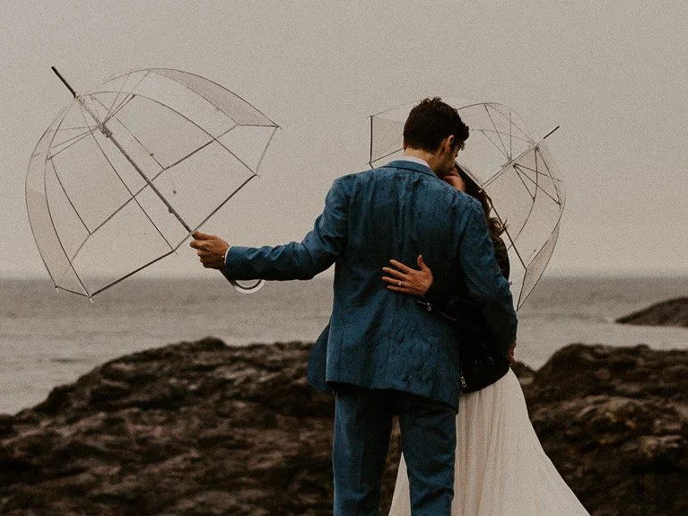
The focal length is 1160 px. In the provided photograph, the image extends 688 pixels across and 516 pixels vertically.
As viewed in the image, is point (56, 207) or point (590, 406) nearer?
point (56, 207)

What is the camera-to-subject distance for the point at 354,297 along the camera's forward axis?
5.39 m

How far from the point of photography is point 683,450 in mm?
14069

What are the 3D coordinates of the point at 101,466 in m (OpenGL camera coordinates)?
(-3.04, -2.63, -15.53)

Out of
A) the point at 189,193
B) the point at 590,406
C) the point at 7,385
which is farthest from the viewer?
the point at 7,385

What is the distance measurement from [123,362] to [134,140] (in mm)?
14827

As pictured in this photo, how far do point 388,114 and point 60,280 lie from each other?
1.82 meters

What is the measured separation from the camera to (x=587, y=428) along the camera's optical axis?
14.8m

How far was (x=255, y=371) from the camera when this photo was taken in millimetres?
18847

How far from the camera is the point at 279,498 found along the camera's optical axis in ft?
47.5

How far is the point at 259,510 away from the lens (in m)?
14.2

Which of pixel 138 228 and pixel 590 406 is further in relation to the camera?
pixel 590 406

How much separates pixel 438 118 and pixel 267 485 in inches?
394

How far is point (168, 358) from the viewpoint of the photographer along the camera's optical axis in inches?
782

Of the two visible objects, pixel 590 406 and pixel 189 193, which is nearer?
pixel 189 193

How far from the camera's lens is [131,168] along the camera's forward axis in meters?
5.54

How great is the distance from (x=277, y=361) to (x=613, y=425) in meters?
6.49

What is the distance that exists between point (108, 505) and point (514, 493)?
963 cm

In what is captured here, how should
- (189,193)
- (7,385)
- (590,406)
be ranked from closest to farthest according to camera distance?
(189,193) < (590,406) < (7,385)

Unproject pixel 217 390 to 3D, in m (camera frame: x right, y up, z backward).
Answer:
(-1.89, -2.01, -18.37)

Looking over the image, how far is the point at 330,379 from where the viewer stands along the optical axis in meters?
5.42

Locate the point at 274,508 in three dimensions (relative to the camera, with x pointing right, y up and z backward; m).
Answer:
(-0.78, -2.96, -14.26)

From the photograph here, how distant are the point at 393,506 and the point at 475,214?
159 centimetres
